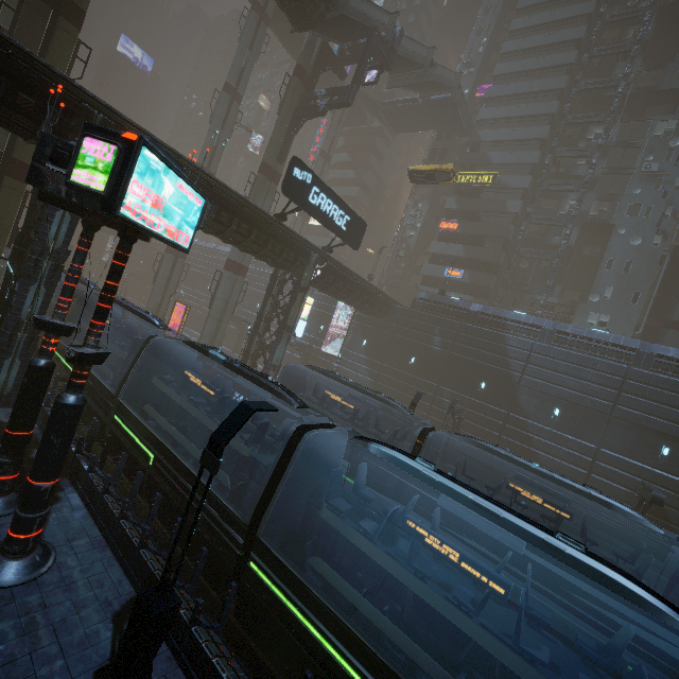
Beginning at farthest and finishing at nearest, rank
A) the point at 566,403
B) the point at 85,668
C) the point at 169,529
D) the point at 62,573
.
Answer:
the point at 566,403
the point at 169,529
the point at 62,573
the point at 85,668

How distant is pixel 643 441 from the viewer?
74.0 ft

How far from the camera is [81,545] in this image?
8.54 metres

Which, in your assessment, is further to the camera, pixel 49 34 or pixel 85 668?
pixel 49 34

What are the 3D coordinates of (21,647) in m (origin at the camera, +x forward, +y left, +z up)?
(6.08, 5.69, -5.52)

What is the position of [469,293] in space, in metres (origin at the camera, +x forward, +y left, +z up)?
(40.44, -15.48, 5.50)

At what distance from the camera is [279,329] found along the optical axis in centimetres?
2383

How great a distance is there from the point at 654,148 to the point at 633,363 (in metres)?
27.5

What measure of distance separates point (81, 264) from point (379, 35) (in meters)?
31.1

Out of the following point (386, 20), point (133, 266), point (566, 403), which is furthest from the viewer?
point (133, 266)

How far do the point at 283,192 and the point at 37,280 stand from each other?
1102 centimetres

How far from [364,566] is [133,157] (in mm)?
10755

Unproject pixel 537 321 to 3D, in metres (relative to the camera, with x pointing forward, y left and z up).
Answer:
(27.75, -16.17, 1.43)

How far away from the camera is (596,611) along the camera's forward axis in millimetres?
10875

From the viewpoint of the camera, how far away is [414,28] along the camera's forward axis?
5638 centimetres

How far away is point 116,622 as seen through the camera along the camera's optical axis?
706 centimetres

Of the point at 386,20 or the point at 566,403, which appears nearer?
the point at 566,403

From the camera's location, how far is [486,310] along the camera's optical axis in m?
30.1

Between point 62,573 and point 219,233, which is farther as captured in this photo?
point 219,233

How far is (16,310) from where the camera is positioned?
505 inches

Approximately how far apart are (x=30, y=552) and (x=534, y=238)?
155ft

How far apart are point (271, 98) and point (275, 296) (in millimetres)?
67887

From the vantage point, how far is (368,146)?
185 ft
